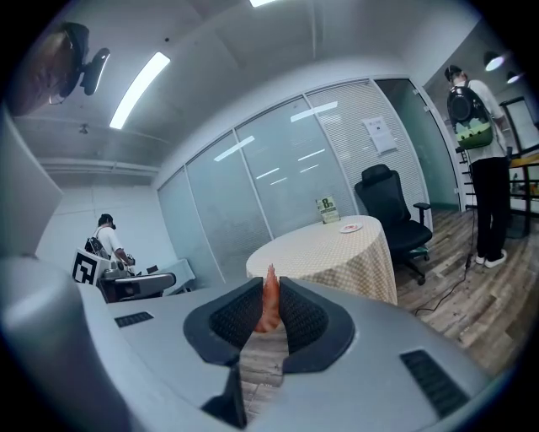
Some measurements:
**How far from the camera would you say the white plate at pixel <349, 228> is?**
It's roughly 74.8 centimeters from the lens.

